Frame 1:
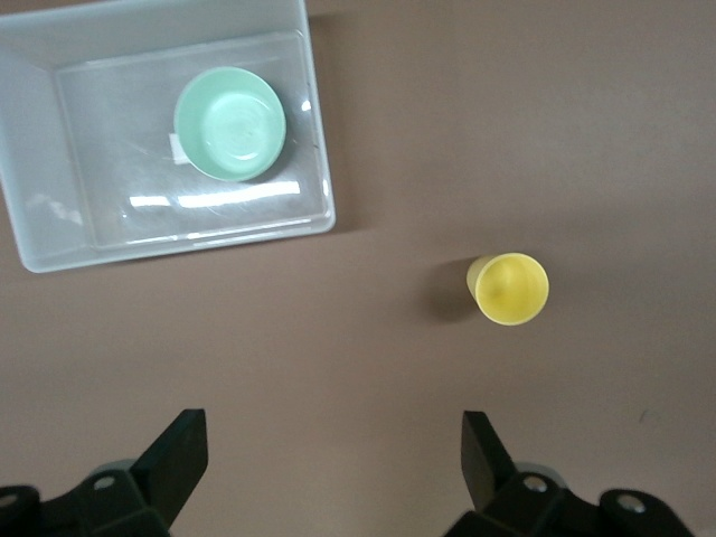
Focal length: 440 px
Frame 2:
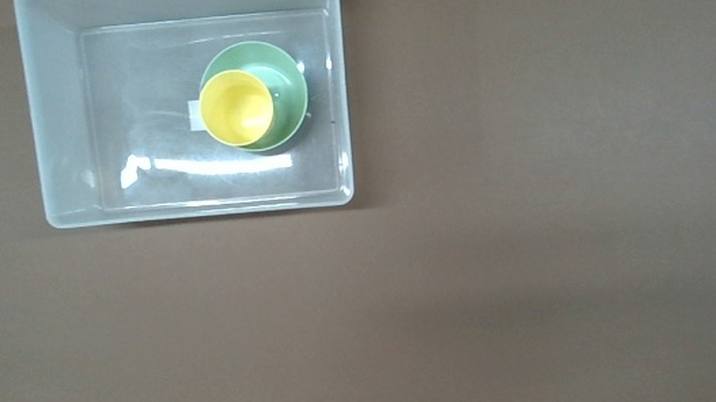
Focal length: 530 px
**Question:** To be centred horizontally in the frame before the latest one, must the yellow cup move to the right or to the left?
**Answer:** left

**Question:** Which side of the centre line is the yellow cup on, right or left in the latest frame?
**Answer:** left

